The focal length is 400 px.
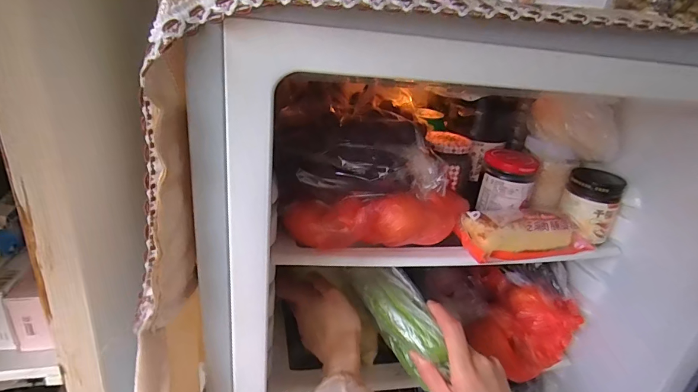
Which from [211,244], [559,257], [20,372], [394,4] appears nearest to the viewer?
[394,4]

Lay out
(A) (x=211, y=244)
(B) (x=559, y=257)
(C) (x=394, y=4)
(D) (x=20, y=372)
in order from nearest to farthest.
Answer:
(C) (x=394, y=4) < (A) (x=211, y=244) < (D) (x=20, y=372) < (B) (x=559, y=257)

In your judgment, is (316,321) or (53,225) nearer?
(53,225)

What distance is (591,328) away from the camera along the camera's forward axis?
1.773 feet

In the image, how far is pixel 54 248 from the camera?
13.47 inches

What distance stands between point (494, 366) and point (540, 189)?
24.4 cm

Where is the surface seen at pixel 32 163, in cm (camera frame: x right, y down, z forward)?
(-24.6, -2.5, 30.8)

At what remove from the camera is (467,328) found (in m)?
0.567

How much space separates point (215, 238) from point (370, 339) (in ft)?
1.088

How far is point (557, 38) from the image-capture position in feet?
0.741

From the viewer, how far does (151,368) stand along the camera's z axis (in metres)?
0.252

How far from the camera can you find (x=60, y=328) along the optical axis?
378 millimetres

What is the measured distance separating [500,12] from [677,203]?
0.364 metres

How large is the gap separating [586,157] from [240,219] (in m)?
0.432

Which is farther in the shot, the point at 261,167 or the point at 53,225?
the point at 53,225

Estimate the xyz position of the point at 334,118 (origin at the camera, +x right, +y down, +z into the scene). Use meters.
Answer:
(-0.015, -0.079, 0.408)

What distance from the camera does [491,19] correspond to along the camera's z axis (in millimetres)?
209

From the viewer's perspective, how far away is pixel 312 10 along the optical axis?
0.190 meters

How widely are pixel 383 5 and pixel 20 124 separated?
280 mm

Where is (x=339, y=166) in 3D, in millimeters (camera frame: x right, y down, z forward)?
(-9, -28, 377)

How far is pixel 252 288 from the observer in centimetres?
27.8

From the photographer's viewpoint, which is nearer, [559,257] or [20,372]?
[20,372]

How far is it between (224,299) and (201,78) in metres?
0.150
